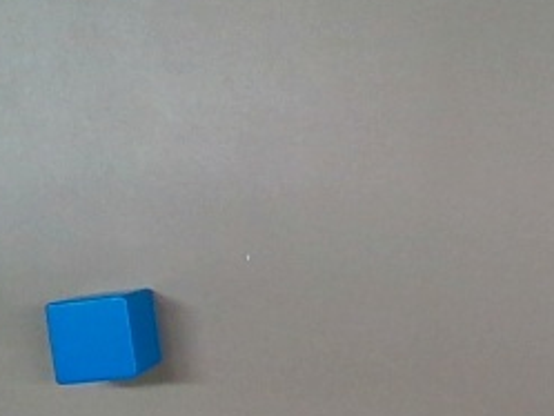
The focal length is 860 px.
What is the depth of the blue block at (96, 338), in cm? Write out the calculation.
Real size ~ 6.2 cm
Opposite edges: (51, 344), (157, 331)
Size in pixels = sqrt((157 - 51)**2 + (344 - 331)**2) = 107 px
Distance = focal length * real size / size in pixels = 860 * 6.2 / 107 = 49.8 cm
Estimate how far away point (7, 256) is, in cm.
55.0
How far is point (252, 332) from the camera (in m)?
0.545
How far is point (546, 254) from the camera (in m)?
0.530
